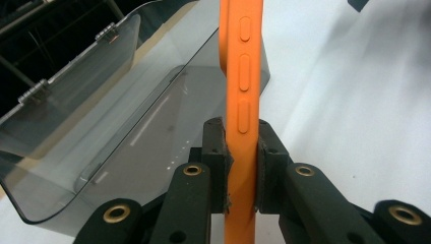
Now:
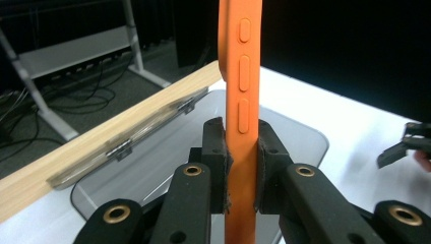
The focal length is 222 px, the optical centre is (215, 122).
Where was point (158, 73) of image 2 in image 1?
hidden
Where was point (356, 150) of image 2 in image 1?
[343, 11]
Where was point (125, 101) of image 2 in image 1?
hidden
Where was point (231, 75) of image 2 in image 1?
moved
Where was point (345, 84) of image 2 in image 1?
out of view
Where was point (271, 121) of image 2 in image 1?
[200, 8]
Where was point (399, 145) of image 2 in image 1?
out of view
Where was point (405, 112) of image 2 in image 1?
out of view
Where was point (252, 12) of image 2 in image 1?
moved
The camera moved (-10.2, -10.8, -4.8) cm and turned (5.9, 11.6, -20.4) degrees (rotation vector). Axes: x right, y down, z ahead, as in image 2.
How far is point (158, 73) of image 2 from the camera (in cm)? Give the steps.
Same point in image 1: hidden, so can't triangulate
Estimated depth ≈ 194.1 cm
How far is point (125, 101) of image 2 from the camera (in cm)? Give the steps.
Same point in image 1: hidden, so can't triangulate
Estimated depth ≈ 164.9 cm
